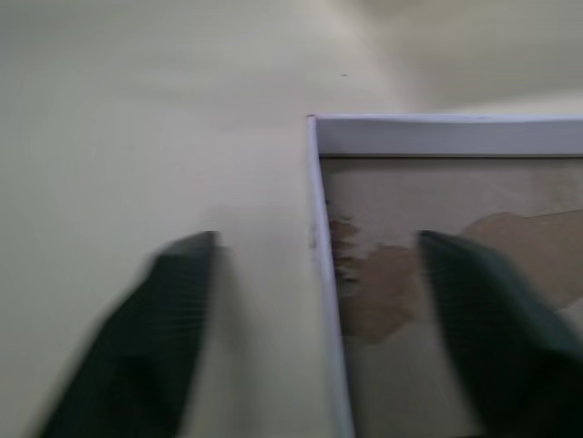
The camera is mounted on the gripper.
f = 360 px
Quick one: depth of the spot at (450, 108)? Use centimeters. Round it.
~14 centimeters.
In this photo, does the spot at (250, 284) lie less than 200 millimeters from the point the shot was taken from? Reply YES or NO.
YES.
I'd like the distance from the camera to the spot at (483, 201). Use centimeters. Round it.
~12 centimeters.
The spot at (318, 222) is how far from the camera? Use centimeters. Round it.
~10 centimeters.
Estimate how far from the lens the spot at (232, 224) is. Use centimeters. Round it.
~11 centimeters.
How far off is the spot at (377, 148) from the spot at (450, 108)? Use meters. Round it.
~0.05 meters.
